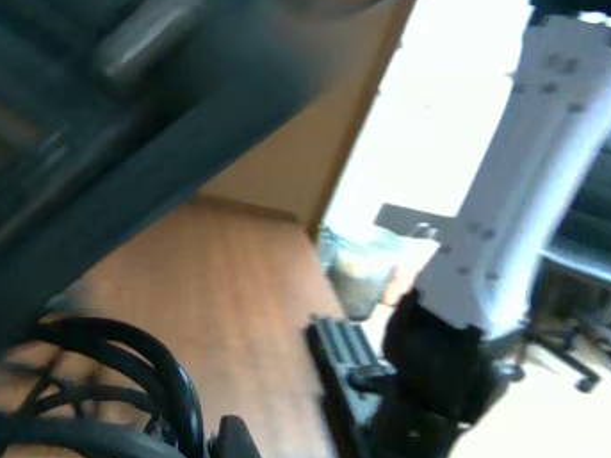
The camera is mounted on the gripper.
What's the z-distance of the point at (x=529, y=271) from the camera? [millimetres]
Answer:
409 mm
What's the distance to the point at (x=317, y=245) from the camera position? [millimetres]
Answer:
943 mm
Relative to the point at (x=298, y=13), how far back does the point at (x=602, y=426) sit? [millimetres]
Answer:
1879 mm
